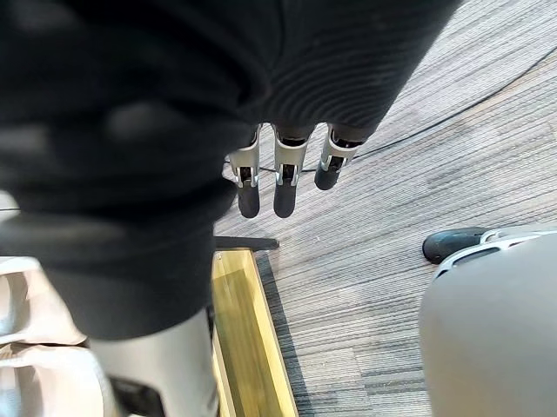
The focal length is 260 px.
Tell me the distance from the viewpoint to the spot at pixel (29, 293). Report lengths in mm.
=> The spot at pixel (29, 293) sits about 293 mm away.
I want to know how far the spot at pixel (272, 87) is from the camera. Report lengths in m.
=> Close to 0.065 m.
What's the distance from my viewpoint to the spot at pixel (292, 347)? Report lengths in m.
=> 0.625 m from the camera.
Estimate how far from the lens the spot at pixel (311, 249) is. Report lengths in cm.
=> Estimated at 61.3 cm.
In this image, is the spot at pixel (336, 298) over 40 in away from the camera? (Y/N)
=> N.
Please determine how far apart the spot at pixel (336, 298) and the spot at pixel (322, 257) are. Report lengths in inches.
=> Estimated: 3.7 in.
